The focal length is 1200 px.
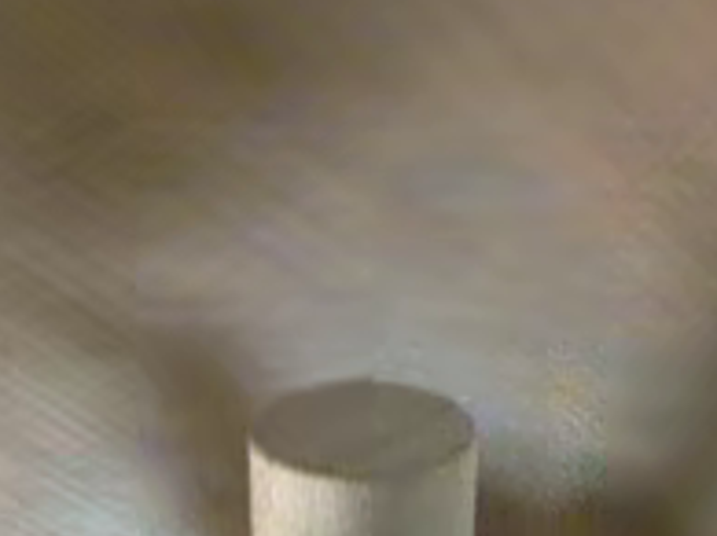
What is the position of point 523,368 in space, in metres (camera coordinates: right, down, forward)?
(0.025, 0.015, 0.177)

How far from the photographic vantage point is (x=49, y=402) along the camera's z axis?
0.16m

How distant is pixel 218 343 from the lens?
0.537 ft

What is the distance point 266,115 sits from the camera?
0.15 metres

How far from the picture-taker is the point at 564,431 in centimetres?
18.2

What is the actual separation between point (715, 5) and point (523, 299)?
4.9 cm

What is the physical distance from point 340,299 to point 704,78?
0.06 metres

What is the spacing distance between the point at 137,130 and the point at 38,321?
1.12 inches

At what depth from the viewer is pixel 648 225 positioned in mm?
174

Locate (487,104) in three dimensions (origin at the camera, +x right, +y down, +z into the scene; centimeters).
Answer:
(1.7, -2.2, 16.2)

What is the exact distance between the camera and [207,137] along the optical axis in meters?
0.15

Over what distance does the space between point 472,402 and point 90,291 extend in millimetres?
58

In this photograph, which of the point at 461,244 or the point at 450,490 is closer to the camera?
the point at 450,490

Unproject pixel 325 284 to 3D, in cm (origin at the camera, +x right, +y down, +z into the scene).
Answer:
(-0.4, 0.2, 16.5)

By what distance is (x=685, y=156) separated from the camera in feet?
0.56

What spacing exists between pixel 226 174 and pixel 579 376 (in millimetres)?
62

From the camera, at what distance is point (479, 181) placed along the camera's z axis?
16.5 cm

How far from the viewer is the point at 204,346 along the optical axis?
164mm
